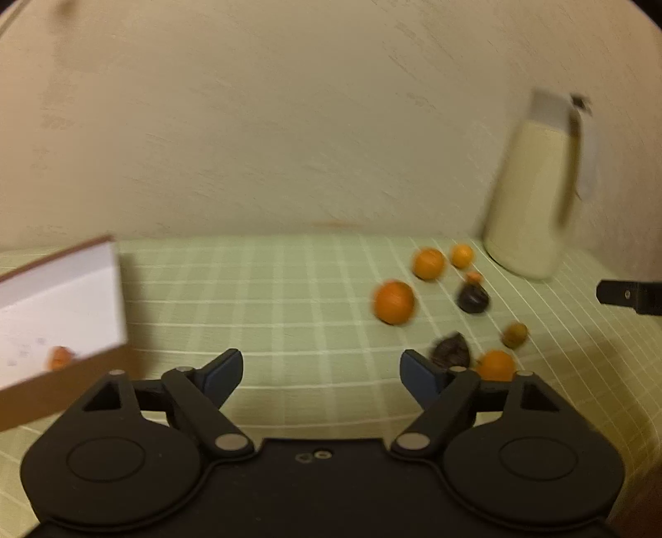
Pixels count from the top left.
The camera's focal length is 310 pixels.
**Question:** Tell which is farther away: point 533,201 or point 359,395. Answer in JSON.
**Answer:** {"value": "point 533,201"}

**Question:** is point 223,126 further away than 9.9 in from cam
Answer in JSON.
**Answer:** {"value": true}

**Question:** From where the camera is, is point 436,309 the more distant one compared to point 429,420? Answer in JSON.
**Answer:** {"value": true}

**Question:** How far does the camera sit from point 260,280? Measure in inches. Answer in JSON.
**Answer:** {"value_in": 12.7}

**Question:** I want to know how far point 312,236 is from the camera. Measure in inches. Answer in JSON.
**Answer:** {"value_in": 16.1}

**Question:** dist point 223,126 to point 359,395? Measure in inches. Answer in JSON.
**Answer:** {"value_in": 13.4}

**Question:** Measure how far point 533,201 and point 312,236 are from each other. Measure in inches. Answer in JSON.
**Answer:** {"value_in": 11.8}

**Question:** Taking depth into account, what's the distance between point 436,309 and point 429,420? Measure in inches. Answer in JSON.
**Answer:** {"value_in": 9.9}

